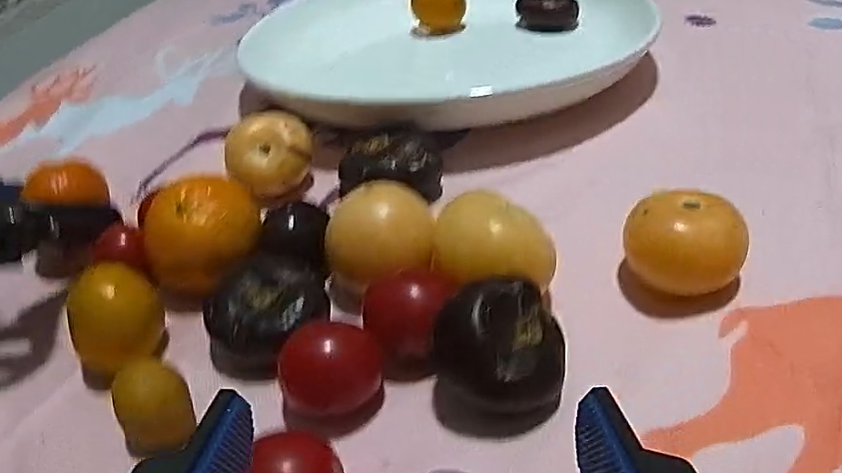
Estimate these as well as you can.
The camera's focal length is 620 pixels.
The width of the red tomato at x=332, y=366 is 3 cm.
